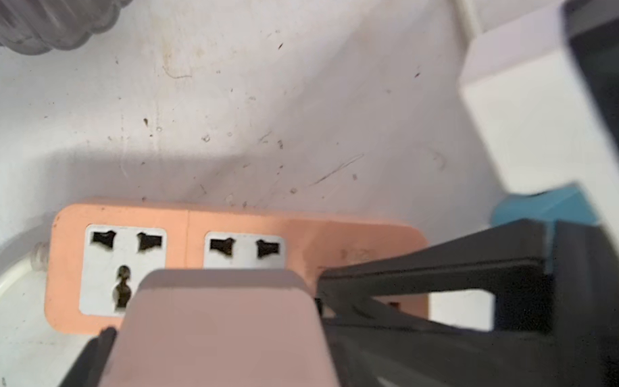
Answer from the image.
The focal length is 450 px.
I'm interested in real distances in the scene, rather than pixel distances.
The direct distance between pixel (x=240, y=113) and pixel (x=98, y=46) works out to 78 millimetres.
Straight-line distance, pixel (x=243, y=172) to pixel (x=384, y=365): 104 millimetres.
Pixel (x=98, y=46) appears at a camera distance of 205 millimetres.
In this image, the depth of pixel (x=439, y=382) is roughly 139 millimetres.
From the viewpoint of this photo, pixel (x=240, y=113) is 221 millimetres away.
